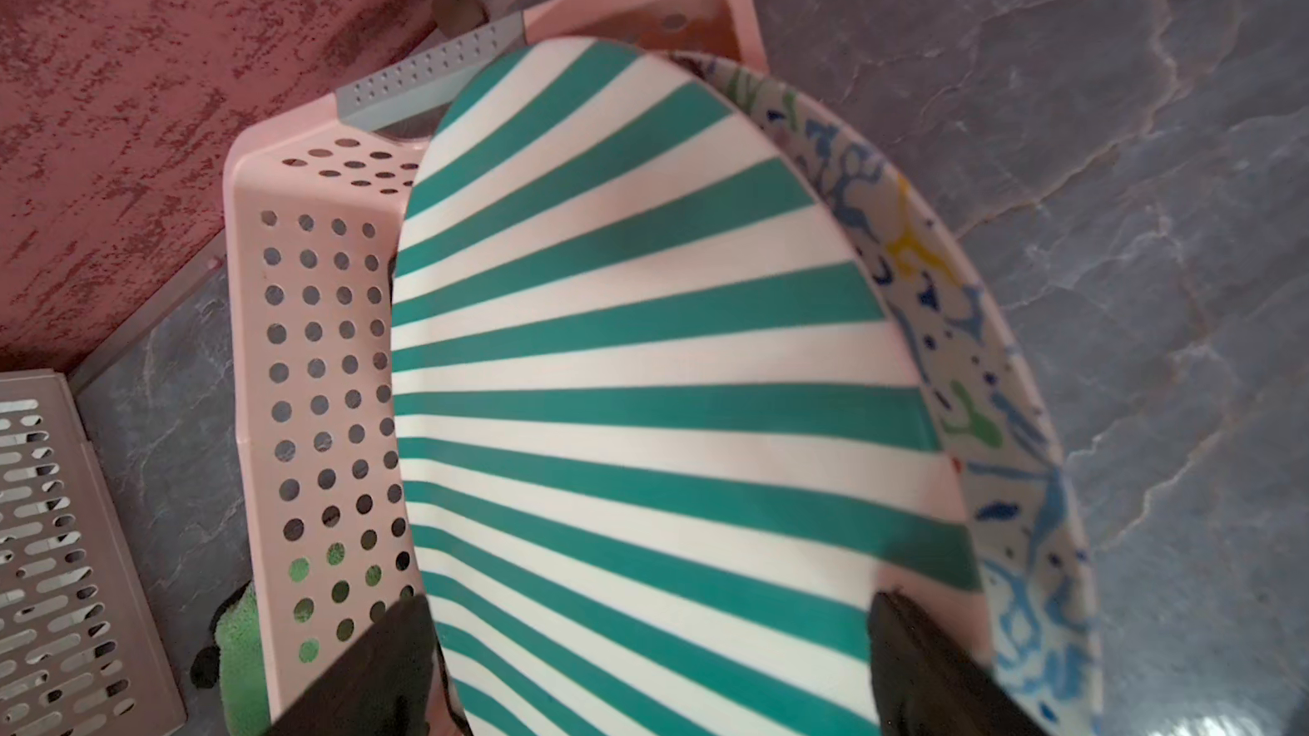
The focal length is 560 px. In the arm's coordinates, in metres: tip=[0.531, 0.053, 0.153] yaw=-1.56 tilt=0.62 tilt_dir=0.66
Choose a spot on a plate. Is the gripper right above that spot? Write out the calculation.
Plate: at (676, 471)
Going straight down, the gripper lands at: (700, 562)
Offset right in the picture ≈ -0.007 m
Offset up in the picture ≈ 0.018 m
Picture right, in the arm's axes = (cos(yaw), sin(yaw)) = (cos(-1.56), sin(-1.56)) = (0.011, -1.000)
Picture up, in the arm's axes = (-sin(yaw), cos(yaw)) = (1.000, 0.011)
Move = offset right * picture right + offset up * picture up = -0.007 * (0.011, -1.000) + 0.018 * (1.000, 0.011) = (0.018, 0.007) m
Goal = tip + move = (0.531, 0.053) + (0.018, 0.007) = (0.549, 0.060) m
Length of the move = sqrt(0.018^2 + 0.007^2) = 0.019 m
Lined up (within 0.02 m)? 0.019 < 0.02, so yes
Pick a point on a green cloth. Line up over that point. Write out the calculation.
Green cloth: at (244, 692)
Going straight down, the gripper lands at: (700, 562)
Offset right in the picture ≈ -0.262 m
Offset up in the picture ≈ -0.128 m
Picture right, in the arm's axes = (cos(yaw), sin(yaw)) = (cos(-1.56), sin(-1.56)) = (0.011, -1.000)
Picture up, in the arm's axes = (-sin(yaw), cos(yaw)) = (1.000, 0.011)
Move = offset right * picture right + offset up * picture up = -0.262 * (0.011, -1.000) + (-0.128) * (1.000, 0.011) = (-0.131, 0.261) m
Goal = tip + move = (0.531, 0.053) + (-0.131, 0.261) = (0.400, 0.314) m
Length of the move = sqrt((-0.131)^2 + 0.261^2) = 0.292 m
Already lined up (within 0.02 m)? 0.292 >= 0.02, so no
